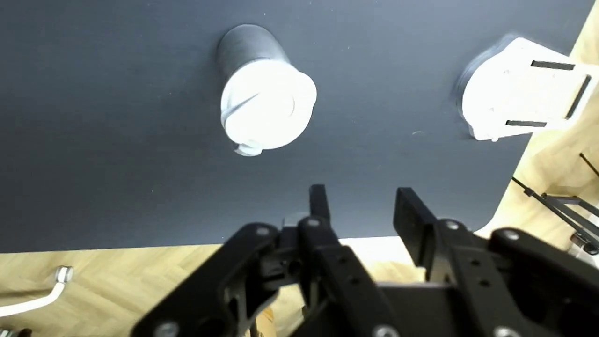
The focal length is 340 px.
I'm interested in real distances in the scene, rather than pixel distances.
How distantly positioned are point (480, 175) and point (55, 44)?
799 mm

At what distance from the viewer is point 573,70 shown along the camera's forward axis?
64.6cm

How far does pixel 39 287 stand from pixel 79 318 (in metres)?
0.25

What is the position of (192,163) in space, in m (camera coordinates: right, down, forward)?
(-0.189, -0.011, 0.593)

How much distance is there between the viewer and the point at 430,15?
0.56 m

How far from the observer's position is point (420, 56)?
586 millimetres

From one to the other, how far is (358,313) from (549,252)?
0.249 ft

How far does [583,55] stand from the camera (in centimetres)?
159.6

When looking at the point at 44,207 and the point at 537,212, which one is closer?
the point at 44,207

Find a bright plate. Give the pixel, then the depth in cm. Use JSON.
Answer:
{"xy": [519, 93], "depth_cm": 64.5}

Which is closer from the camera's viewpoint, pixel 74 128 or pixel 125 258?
pixel 74 128

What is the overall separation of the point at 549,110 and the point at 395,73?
13.60 inches

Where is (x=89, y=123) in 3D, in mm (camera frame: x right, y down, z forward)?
(-324, -71, 525)

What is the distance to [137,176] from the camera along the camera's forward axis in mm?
584

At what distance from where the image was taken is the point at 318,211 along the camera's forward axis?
0.462 ft

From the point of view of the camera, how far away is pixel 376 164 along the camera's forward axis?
677mm

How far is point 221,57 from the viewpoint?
1.510ft

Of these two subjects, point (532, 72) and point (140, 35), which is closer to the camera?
point (140, 35)
